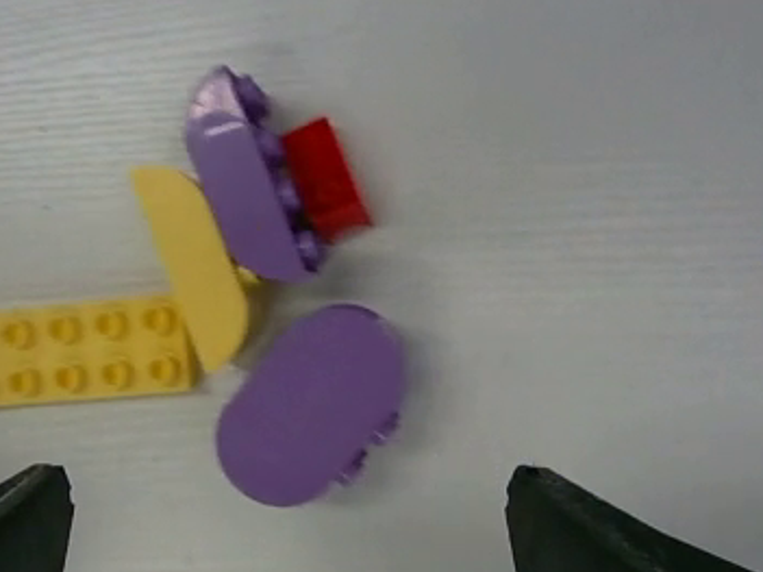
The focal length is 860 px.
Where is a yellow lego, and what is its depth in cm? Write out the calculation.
Pixel: (124, 346)
Edge pixels: (50, 306), (58, 402)
Size in pixels = √((58 - 50)² + (402 - 306)²) = 96 px
Physical size ≈ 3.1 cm
Distance from the camera = focal length · physical size / size in pixels = 860 · 3.1 / 96 = 27.8 cm
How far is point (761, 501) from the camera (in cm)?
25.5
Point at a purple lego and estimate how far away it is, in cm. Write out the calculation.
Pixel: (303, 423)
Edge pixels: (250, 495), (384, 320)
Size in pixels = √((384 - 250)² + (495 - 320)²) = 220 px
Physical size ≈ 6.3 cm
Distance from the camera = focal length · physical size / size in pixels = 860 · 6.3 / 220 = 24.6 cm
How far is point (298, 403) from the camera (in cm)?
24.3
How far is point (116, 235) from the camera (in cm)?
27.8
